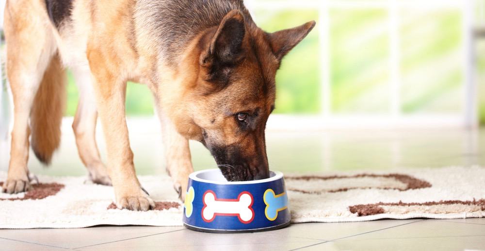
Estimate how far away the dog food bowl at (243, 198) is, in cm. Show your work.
Edge pixels: (184, 199), (288, 204)
Actual span ≈ 38.0 cm
Span in pixels = sqrt((288 - 184)^2 + (204 - 199)^2) = 104 px
Focal length ≈ 560 px
Depth = focal length * actual span / span in pixels = 560 * 38.0 / 104 = 204.6 cm
